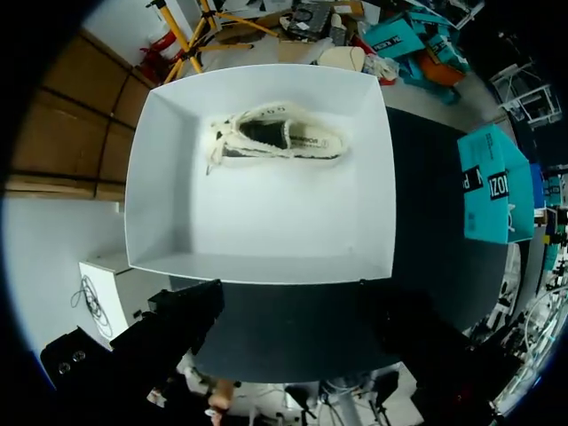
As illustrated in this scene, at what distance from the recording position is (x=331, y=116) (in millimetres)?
336

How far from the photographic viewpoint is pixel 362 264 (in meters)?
0.281

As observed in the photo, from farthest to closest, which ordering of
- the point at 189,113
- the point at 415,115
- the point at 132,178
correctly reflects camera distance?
the point at 415,115 → the point at 189,113 → the point at 132,178

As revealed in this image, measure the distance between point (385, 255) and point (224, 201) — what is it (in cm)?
28.8

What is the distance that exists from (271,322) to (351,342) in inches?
7.78

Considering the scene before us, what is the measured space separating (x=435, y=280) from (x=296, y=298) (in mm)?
356

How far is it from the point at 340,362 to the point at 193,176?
1.798 feet

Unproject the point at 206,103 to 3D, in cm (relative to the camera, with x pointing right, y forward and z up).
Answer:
(-15.7, 27.8, 21.6)

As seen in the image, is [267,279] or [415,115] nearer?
[267,279]

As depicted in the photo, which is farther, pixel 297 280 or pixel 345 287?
pixel 345 287

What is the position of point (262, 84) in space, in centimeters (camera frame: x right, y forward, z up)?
(-4.4, 24.3, 21.5)

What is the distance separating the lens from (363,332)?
353 millimetres

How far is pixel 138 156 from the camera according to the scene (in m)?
0.214

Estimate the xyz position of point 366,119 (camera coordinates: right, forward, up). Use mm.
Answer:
(132, 271, 171)

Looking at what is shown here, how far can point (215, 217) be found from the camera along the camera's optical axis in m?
0.339

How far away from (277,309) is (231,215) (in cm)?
20.8

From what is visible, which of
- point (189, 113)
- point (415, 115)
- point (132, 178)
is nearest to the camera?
point (132, 178)

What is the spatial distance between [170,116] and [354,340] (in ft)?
2.017

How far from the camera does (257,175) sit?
1.112ft

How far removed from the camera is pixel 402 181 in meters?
0.348

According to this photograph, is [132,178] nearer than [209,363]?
Yes

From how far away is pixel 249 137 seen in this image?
304 millimetres

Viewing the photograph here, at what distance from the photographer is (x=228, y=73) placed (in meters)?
0.208
